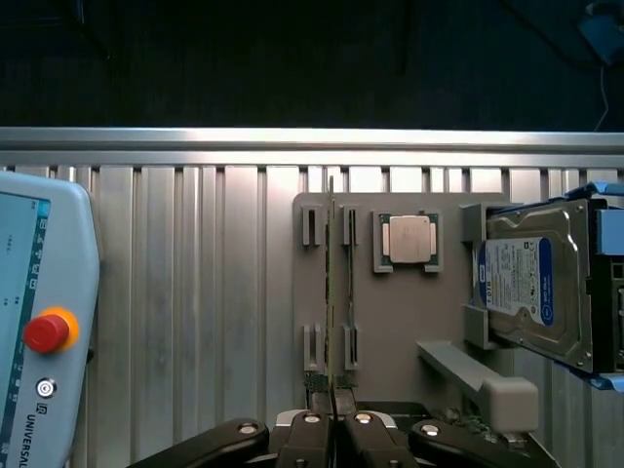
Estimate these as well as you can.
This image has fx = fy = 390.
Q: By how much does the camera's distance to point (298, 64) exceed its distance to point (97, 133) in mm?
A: Approximately 868mm.
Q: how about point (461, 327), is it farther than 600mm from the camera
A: No.
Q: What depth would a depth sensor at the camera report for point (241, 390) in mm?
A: Approximately 360mm.
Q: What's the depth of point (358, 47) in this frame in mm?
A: Approximately 1246mm.
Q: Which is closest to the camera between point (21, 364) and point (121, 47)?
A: Point (21, 364).
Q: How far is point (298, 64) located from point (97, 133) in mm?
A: Approximately 996mm.
